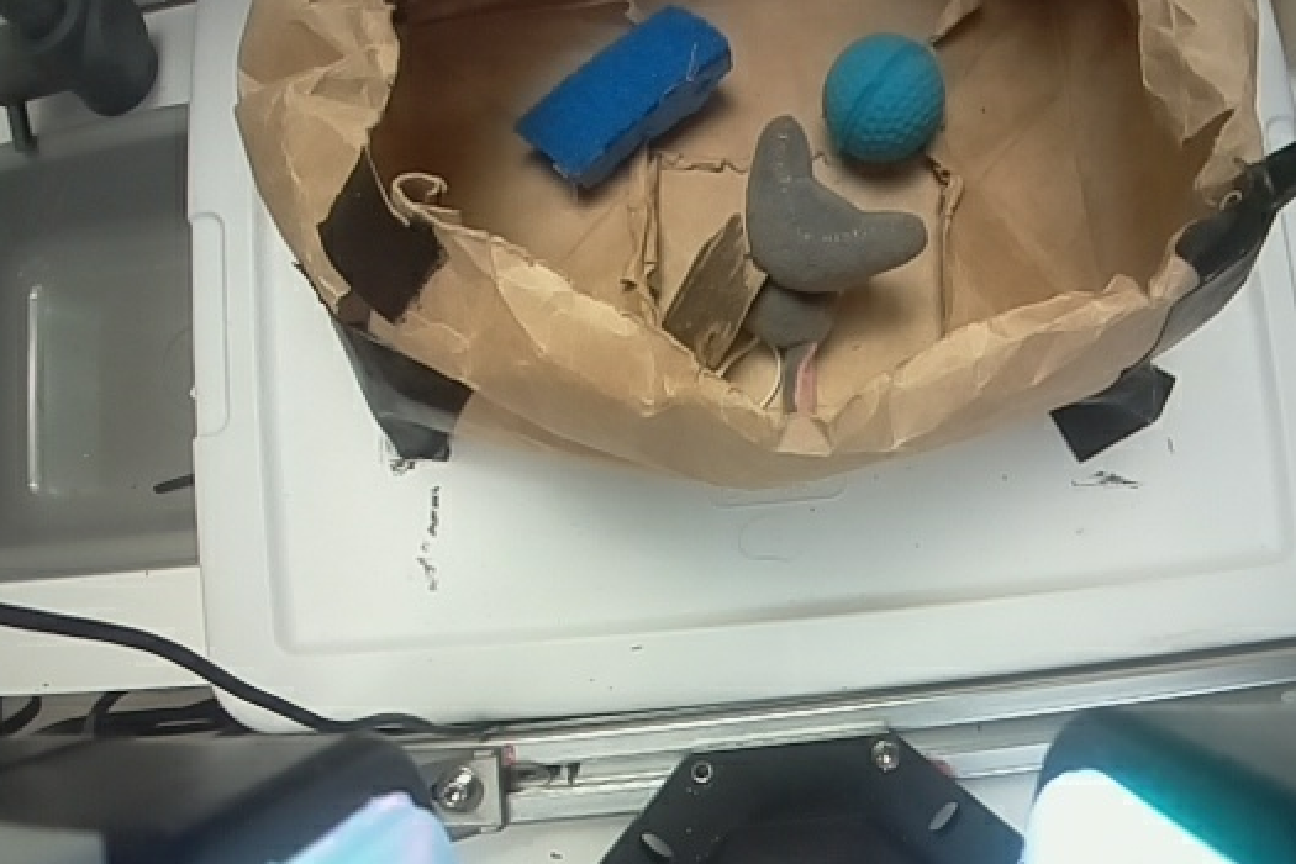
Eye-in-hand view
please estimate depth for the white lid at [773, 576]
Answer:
That's 11.0 in.
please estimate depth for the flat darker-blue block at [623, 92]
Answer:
That's 10.4 in.
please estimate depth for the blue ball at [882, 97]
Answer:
That's 10.0 in.
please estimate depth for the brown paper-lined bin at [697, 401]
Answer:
That's 6.3 in.
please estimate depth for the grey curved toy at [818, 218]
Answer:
That's 9.7 in.
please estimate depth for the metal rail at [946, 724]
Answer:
That's 10.8 in.
